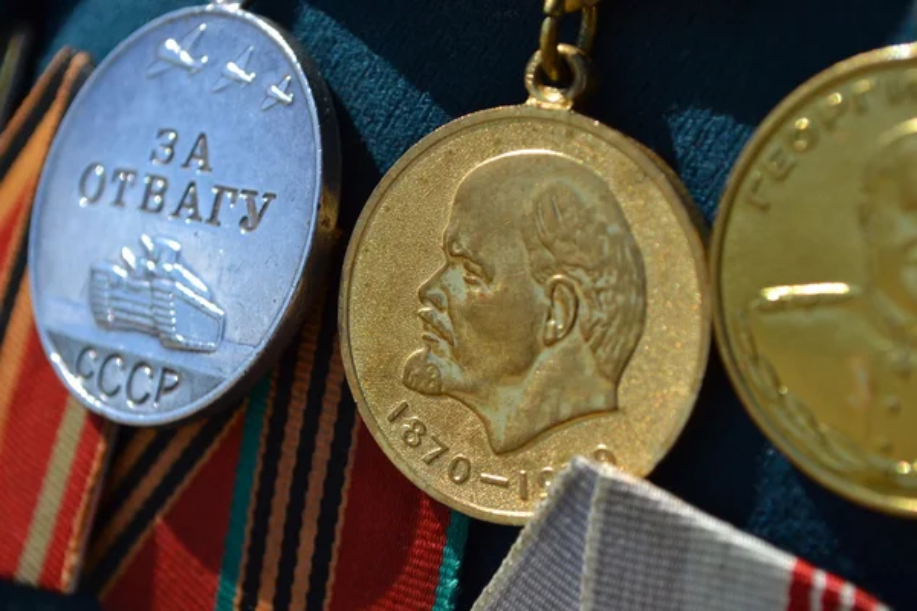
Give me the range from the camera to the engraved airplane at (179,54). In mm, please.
Approximately 128 millimeters.

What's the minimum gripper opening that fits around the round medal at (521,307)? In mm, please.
Approximately 32 millimeters.

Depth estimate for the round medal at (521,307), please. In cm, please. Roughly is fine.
Roughly 11 centimeters from the viewpoint.

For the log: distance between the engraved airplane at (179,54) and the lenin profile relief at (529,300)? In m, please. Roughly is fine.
The distance is about 0.04 meters.

